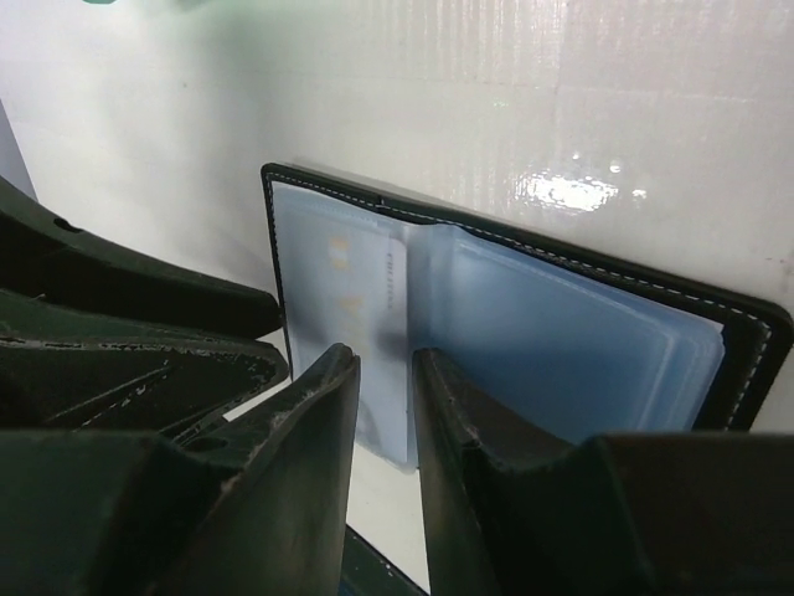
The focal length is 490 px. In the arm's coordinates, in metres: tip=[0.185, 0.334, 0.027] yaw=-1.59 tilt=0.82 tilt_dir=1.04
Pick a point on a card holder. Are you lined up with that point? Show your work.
Card holder: pixel (588, 342)
Going straight down, the gripper lands at: (403, 351)
Offset right in the picture ~ 0.054 m
Offset up in the picture ~ 0.027 m
Picture right, in the arm's axes = (cos(yaw), sin(yaw)) = (cos(-1.59), sin(-1.59)) = (-0.019, -1.000)
Picture up, in the arm's axes = (-sin(yaw), cos(yaw)) = (1.000, -0.019)
Move = offset right * picture right + offset up * picture up = 0.054 * (-0.019, -1.000) + 0.027 * (1.000, -0.019) = (0.026, -0.055) m
Target = tip + move = (0.185, 0.334) + (0.026, -0.055) = (0.211, 0.279) m
Length of the move = sqrt(0.026**2 + (-0.055)**2) = 0.061 m
Lined up (within 0.02 m)? 0.061 >= 0.02, so no
